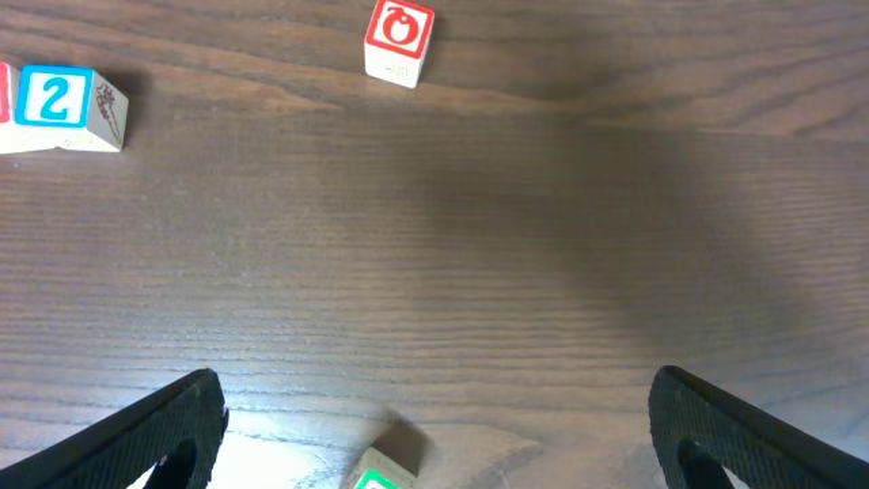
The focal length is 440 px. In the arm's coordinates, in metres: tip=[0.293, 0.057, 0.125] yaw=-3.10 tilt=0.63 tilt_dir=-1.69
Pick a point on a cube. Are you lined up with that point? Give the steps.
Cube: pixel (399, 27)
Spot straight below the gripper: (400, 359)
Offset right in the picture: about -0.006 m
Offset up in the picture: about 0.164 m
Picture right, in the arm's axes = (cos(yaw), sin(yaw)) = (cos(-3.10), sin(-3.10)) = (-0.999, -0.042)
Picture up, in the arm's axes = (-sin(yaw), cos(yaw)) = (0.042, -0.999)
Move = offset right * picture right + offset up * picture up = -0.006 * (-0.999, -0.042) + 0.164 * (0.042, -0.999) = (0.013, -0.164) m
New position = tip + move = (0.293, 0.057) + (0.013, -0.164) = (0.306, -0.107) m
Distance to move = sqrt(0.013^2 + (-0.164)^2) = 0.165 m
Lined up (within 0.02 m)? 0.165 >= 0.02, so no
